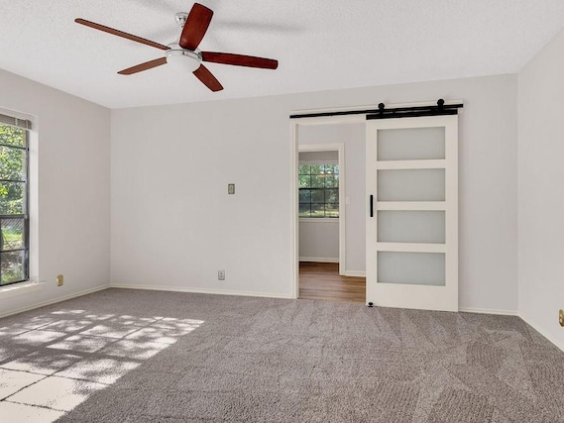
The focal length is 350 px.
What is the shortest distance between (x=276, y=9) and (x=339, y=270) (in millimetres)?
4408

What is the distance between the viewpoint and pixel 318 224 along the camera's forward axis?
7.10m

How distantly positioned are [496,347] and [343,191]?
349cm

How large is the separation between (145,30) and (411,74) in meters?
2.57

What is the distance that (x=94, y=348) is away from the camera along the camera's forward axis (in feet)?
9.03

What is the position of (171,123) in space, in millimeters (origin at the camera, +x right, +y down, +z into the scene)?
(-1461, -1171, 4681)

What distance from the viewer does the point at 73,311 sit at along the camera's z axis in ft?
12.3

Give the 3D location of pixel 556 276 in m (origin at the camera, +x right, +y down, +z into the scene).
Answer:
(2.19, 0.52, 2.83)

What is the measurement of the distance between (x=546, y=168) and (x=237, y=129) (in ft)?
10.5

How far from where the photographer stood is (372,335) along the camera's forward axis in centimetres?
305

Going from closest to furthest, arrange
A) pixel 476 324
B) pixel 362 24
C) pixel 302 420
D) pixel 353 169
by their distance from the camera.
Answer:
1. pixel 302 420
2. pixel 362 24
3. pixel 476 324
4. pixel 353 169

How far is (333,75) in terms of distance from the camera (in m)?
3.69

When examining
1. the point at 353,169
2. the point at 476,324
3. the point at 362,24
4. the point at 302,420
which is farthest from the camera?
the point at 353,169

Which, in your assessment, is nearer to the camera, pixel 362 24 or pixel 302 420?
pixel 302 420

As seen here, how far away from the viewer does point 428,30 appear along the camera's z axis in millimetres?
2743

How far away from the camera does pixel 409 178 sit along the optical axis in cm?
389

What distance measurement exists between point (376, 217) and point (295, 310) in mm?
1354

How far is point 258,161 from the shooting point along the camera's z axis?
4.38 metres

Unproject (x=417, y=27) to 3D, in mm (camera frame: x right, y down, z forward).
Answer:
(1034, -1404, 2699)

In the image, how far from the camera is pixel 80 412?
1876mm

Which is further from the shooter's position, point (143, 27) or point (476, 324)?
point (476, 324)

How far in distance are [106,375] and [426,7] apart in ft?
10.7

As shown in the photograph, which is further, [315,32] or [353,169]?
[353,169]
